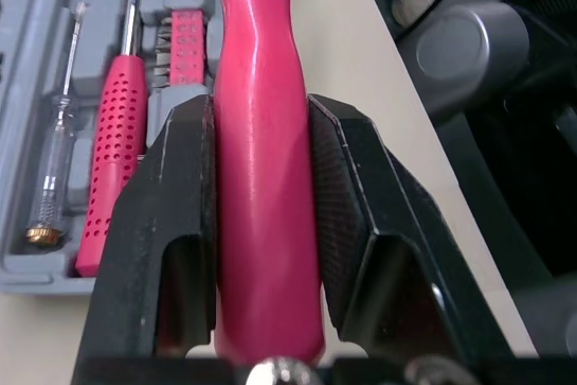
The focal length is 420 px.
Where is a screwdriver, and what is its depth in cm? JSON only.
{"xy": [264, 37], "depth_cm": 9.0}
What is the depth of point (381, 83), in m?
0.22
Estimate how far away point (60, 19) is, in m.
0.22
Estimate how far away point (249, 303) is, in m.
0.07
